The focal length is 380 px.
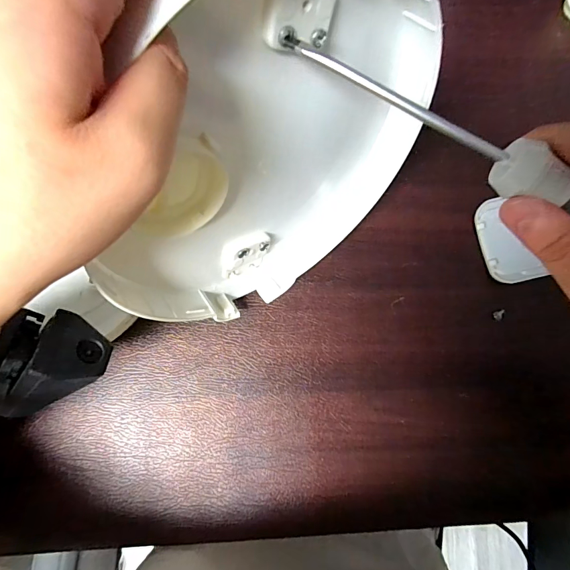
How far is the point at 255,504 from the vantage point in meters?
0.283

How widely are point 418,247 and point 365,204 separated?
0.068m

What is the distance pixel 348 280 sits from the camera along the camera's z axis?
310 millimetres

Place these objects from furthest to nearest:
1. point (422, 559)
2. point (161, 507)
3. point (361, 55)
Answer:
point (422, 559), point (161, 507), point (361, 55)

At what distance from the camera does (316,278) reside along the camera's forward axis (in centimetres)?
30.9

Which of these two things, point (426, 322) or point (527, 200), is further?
point (426, 322)

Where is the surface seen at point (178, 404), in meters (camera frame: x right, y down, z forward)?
(-0.080, 0.091, 0.291)

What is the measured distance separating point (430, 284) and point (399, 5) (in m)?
0.198

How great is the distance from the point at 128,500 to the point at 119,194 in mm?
260

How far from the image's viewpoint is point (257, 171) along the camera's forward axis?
213mm

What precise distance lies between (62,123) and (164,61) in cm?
3.8

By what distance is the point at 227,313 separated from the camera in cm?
27.7

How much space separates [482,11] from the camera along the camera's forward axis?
36.2 centimetres

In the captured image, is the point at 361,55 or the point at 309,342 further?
the point at 309,342

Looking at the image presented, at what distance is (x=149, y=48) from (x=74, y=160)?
0.042m

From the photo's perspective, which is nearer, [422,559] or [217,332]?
[217,332]

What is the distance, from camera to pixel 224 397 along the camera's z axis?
0.959 feet

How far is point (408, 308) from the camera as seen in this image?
309mm

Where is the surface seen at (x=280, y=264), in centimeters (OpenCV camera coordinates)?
(-0.3, -1.6, 29.8)

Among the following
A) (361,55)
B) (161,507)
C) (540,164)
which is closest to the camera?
(540,164)

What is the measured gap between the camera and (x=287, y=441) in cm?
28.9

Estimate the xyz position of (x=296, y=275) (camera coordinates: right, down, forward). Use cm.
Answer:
(1.0, -0.7, 29.9)

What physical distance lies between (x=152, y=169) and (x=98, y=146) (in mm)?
14
